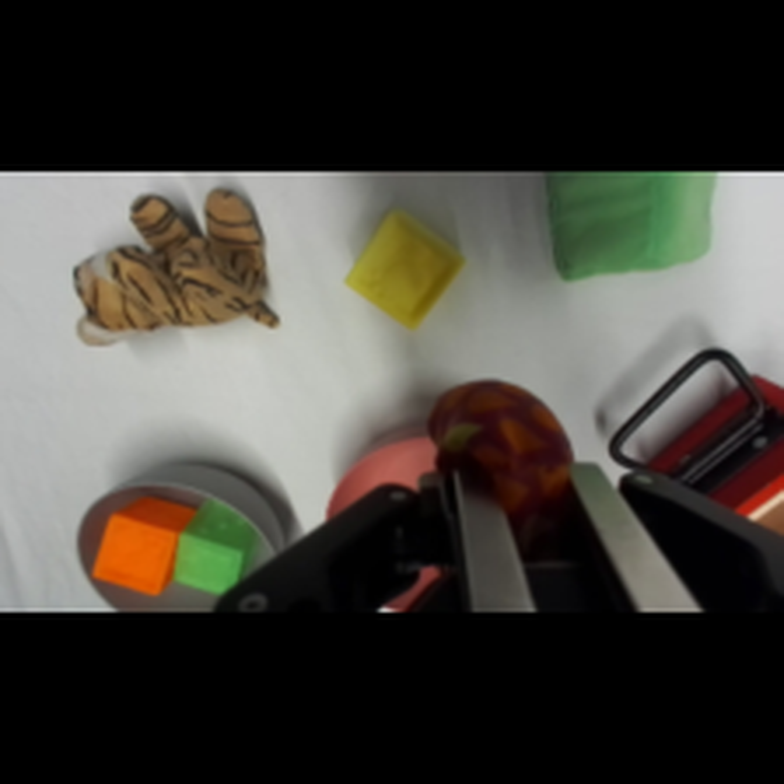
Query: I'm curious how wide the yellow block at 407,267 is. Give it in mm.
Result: From the image, the width of the yellow block at 407,267 is estimated at 52 mm.
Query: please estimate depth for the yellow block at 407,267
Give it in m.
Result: From where the picture was taken, the yellow block at 407,267 is about 0.265 m away.
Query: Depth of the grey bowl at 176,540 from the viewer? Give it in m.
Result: The grey bowl at 176,540 sits 0.351 m from the camera.
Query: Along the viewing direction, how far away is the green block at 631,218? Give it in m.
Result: In this image, the depth of the green block at 631,218 is roughly 0.251 m.
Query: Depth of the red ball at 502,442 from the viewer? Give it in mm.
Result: The z-distance from the camera to the red ball at 502,442 is 112 mm.
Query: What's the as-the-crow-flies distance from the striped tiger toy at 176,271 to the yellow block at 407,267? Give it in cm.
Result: The straight-line distance between the striped tiger toy at 176,271 and the yellow block at 407,267 is 13.4 cm.
